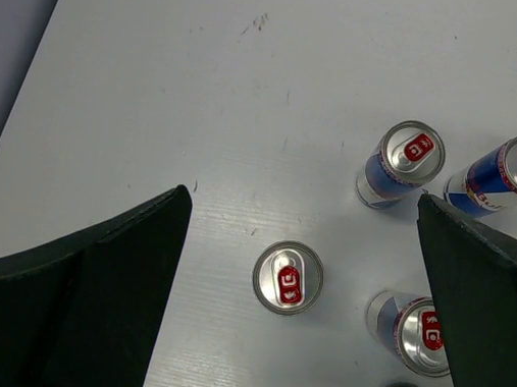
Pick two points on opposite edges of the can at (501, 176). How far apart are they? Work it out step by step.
Physical size ≈ 4.8 cm
Edges: (490, 153), (516, 205)
Size in pixels = √((516 - 490)² + (205 - 153)²) = 58 px
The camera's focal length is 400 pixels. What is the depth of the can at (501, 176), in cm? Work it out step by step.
Depth = focal length · physical size / size in pixels = 400 · 4.8 / 58 = 33.1 cm
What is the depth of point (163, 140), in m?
0.439
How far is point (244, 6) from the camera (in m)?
0.495
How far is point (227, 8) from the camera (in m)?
0.492
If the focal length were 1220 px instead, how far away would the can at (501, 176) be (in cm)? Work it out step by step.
Depth = focal length · physical size / size in pixels = 1220 · 4.8 / 58 = 101.0 cm
